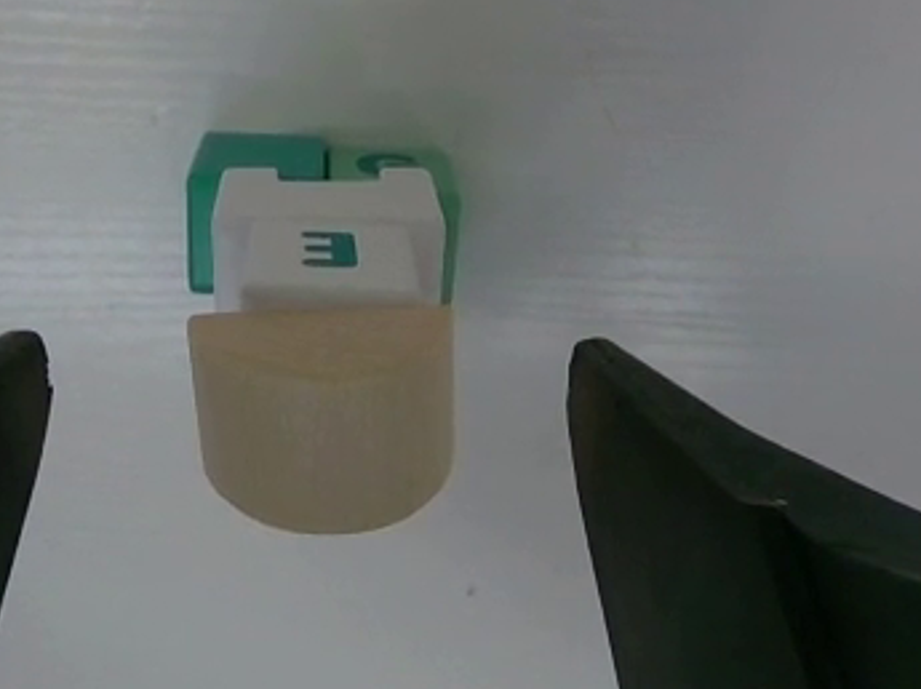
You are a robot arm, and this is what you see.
Operator: In the robot's view, is the tan cylinder wider than 0.07 meters?
Robot: No.
Operator: Judging by the image, which way, down or up, should the tan cylinder go to reach the teal cube at pixel [300, 156]?
Robot: up
Operator: Is the tan cylinder closer to the camera than the teal cube at pixel [300, 156]? Answer closer if so, farther if not.
Robot: closer
